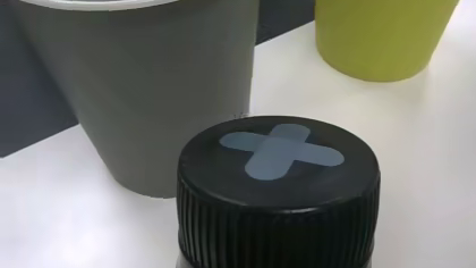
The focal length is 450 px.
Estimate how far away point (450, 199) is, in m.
0.461
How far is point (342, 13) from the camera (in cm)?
50.5
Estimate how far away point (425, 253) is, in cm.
42.4
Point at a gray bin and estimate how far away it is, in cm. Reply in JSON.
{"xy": [136, 28], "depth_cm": 27.3}
